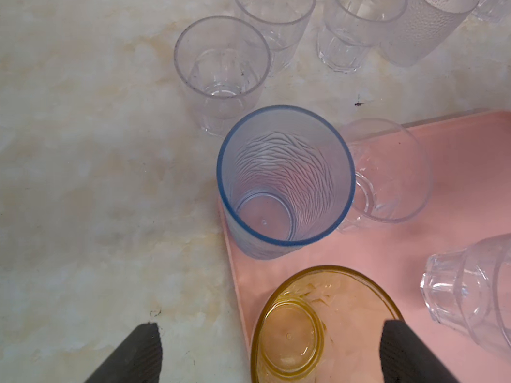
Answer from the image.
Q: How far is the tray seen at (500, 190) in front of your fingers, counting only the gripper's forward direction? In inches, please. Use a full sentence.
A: The fingertips would draw even with the tray seen at (500, 190) after a forward move of 9.7 inches.
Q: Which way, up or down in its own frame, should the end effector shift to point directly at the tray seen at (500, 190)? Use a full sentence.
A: In the tool frame, the vertical direction toward the tray seen at (500, 190) is down.
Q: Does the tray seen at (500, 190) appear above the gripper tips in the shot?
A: Yes.
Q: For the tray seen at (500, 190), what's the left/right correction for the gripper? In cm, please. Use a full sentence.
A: To be in line with the tray seen at (500, 190), the fingertips should slide 26.3 centimeters right.
